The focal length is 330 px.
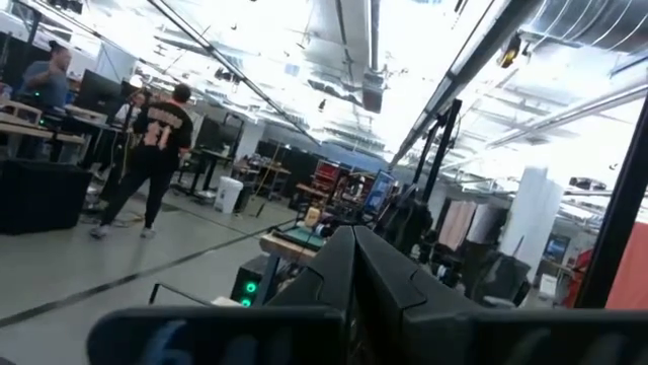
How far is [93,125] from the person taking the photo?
3.530 metres

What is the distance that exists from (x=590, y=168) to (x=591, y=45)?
3.055 meters

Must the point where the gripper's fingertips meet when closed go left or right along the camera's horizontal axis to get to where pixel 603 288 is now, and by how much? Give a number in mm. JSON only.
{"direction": "right", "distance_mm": 516}

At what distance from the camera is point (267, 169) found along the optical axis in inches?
221.87

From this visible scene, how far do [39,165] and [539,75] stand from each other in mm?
4756

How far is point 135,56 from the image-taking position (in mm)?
5130

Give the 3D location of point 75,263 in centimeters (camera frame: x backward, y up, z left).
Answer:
(-259.6, -62.4, 200.8)

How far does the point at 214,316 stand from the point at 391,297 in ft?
0.131

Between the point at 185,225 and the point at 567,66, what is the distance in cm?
466.6

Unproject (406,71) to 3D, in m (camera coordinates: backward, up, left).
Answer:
(-4.064, 1.412, -1.001)

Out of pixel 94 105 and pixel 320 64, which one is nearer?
pixel 94 105

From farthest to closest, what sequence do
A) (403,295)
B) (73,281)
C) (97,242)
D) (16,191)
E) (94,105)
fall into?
(94,105), (97,242), (16,191), (73,281), (403,295)

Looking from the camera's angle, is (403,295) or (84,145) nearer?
(403,295)

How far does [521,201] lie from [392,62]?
8.272 feet

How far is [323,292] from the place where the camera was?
0.063m

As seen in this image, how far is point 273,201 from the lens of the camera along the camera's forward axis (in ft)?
18.475

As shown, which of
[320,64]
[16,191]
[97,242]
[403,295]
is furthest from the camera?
[320,64]

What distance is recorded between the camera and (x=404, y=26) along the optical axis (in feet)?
10.486

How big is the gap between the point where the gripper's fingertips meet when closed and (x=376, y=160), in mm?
5280

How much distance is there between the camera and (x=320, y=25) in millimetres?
3897

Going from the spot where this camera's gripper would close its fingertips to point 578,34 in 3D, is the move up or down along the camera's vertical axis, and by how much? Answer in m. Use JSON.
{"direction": "up", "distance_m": 0.952}

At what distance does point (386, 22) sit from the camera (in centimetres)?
323.4

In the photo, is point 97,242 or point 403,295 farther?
point 97,242

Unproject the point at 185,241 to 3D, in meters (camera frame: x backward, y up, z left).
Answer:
(-3.807, -0.660, 1.635)

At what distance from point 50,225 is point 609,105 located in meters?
5.262

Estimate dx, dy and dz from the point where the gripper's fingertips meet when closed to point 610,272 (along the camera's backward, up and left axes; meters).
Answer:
(-0.504, -0.146, -0.528)

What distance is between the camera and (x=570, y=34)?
6.677 feet
